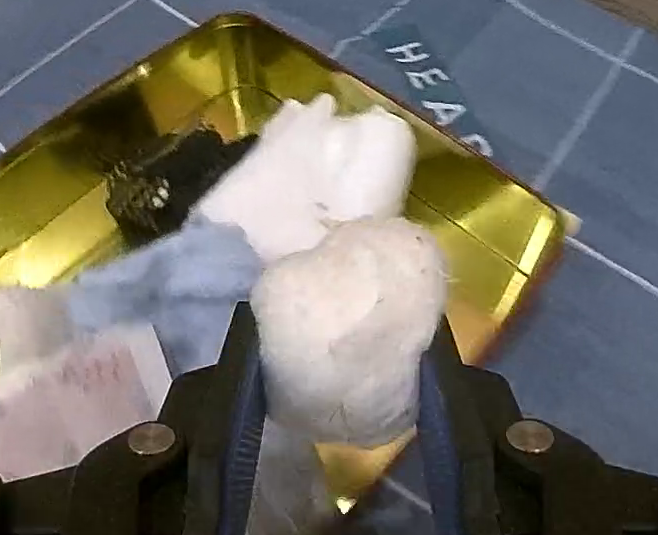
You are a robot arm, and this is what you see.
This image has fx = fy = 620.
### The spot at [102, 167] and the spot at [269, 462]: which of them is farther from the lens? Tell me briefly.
Probably the spot at [102, 167].

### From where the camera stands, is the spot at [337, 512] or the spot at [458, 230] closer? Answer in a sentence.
The spot at [337, 512] is closer to the camera.

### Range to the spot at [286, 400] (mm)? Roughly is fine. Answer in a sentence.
I'd estimate 107 mm.

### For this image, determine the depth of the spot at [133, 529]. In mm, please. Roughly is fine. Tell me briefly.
About 67 mm from the camera.

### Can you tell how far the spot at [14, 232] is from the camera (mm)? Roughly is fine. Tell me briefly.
Close to 241 mm.

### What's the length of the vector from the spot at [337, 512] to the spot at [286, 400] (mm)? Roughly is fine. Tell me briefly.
About 78 mm apart.

